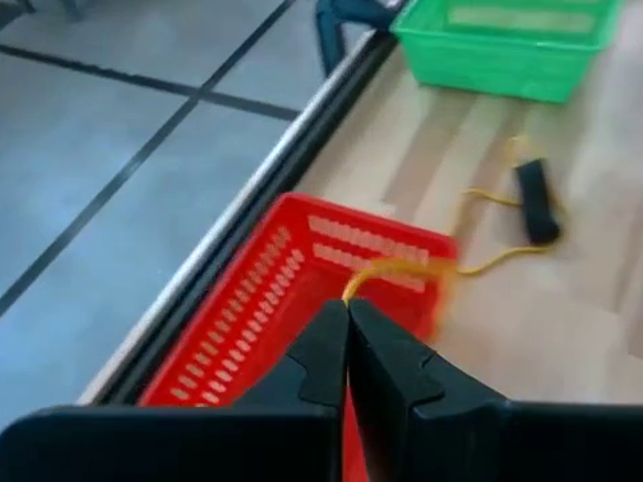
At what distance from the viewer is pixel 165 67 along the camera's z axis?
7.403 ft

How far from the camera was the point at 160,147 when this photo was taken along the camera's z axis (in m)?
1.880

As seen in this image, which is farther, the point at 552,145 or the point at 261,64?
the point at 261,64

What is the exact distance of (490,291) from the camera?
270mm

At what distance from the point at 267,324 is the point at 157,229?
1444 mm

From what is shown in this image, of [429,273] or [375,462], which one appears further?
[429,273]

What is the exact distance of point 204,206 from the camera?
63.71 inches

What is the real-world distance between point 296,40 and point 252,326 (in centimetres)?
214.6

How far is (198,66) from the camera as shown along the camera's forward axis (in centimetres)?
220.0

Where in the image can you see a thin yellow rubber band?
(395, 267)

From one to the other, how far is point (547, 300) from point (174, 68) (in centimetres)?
235.4

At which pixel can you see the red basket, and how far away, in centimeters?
[279,308], 28.5 centimeters

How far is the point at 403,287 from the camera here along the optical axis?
27.3cm

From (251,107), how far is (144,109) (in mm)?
578

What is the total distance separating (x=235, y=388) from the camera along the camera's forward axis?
26.0 centimetres

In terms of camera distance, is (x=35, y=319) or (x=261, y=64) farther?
(x=261, y=64)

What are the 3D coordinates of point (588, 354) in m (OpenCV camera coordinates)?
(0.146, 0.062, 0.238)

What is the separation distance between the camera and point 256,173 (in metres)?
0.350

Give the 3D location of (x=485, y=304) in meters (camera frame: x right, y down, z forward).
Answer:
(0.099, 0.039, 0.266)
